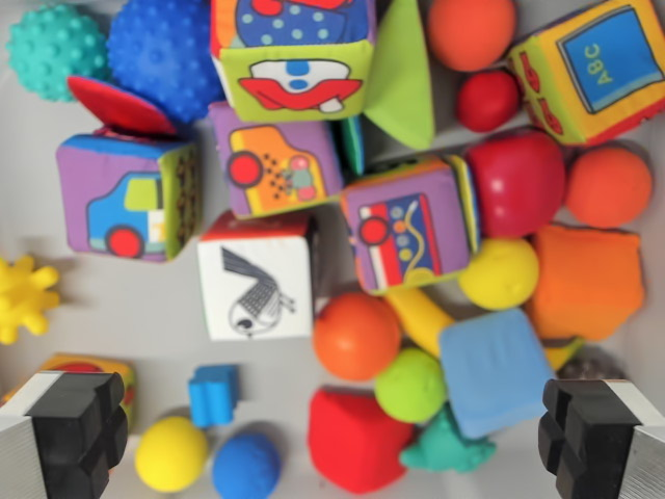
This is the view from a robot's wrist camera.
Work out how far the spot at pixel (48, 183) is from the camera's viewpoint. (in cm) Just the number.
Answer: 46.0
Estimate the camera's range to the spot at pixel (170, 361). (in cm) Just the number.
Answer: 50.0
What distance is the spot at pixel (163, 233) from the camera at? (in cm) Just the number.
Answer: 38.1
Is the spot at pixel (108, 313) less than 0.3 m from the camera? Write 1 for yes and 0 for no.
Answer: 0
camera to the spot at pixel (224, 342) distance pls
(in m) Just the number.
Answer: 0.492
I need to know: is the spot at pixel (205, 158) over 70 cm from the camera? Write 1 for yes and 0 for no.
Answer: 0
